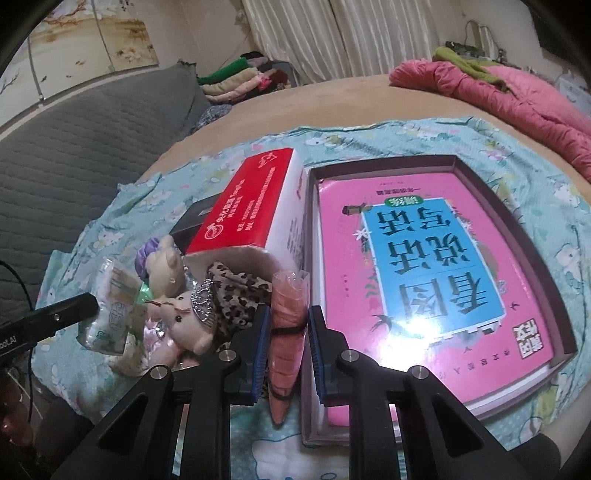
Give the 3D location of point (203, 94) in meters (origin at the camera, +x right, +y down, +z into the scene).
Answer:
(-0.706, -1.269, 1.406)

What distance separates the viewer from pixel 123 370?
0.163 metres

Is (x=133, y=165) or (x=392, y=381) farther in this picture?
(x=133, y=165)

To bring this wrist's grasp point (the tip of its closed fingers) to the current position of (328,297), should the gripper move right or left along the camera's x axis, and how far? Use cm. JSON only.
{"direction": "right", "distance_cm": 3.1}

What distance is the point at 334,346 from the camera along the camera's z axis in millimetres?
85

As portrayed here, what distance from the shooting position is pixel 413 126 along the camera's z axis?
41.4 centimetres

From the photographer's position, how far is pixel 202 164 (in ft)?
1.858

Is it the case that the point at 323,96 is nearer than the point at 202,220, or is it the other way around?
the point at 202,220

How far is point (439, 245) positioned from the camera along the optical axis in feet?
0.628

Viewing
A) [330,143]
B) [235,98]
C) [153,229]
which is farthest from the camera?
[235,98]

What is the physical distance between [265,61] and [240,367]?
265.5 centimetres

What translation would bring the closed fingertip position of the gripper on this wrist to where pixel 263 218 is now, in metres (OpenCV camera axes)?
(-0.021, -0.061, 0.031)

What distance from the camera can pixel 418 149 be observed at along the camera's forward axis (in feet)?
1.106

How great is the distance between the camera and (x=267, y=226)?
15.5 centimetres

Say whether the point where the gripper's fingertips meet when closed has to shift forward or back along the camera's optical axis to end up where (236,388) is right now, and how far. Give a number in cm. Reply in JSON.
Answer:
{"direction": "back", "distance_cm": 6.6}

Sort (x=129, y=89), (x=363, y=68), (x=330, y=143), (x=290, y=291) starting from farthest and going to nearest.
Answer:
(x=363, y=68) > (x=129, y=89) > (x=330, y=143) > (x=290, y=291)

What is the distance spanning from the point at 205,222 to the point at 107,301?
10.6 centimetres

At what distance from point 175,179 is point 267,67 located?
212.5 centimetres

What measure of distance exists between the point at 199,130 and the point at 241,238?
1.181 m

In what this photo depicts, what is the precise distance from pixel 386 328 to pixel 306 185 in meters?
0.181

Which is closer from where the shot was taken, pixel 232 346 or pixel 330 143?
pixel 232 346

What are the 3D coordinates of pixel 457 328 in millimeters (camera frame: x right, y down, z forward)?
(129, 59, 136)

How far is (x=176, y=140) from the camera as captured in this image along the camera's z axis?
1.052 meters

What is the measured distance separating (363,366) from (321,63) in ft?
9.518

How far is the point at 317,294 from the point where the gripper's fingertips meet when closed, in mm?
66

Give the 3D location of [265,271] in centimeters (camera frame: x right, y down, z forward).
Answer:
(-1.7, 1.2, 15.1)

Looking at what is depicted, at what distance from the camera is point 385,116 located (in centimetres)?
49.4
